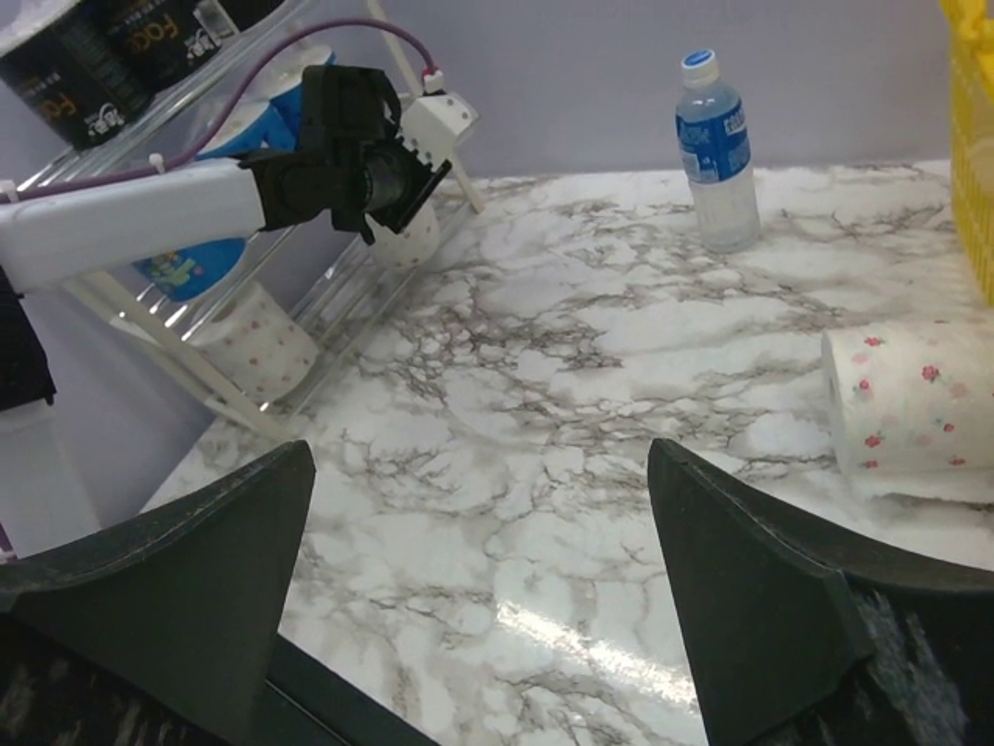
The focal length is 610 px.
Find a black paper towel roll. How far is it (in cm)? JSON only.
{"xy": [59, 66], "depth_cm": 55.2}
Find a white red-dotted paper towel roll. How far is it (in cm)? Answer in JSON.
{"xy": [909, 384], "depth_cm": 39.0}
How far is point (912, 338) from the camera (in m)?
0.40
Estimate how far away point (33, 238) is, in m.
0.41
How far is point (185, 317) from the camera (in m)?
0.68
